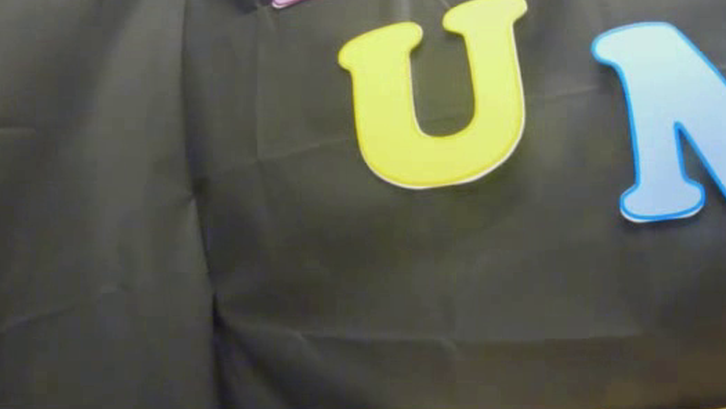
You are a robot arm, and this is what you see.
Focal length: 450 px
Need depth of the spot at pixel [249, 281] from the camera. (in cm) Roughly 95.0 cm from the viewpoint.
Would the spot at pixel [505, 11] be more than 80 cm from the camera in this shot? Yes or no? No
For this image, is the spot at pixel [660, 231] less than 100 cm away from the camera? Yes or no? Yes
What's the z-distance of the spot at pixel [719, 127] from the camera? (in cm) It's 45.6 cm away.
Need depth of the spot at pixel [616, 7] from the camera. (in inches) Around 21.6 in.
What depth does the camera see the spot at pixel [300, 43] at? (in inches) It's roughly 35.0 in from the lens.
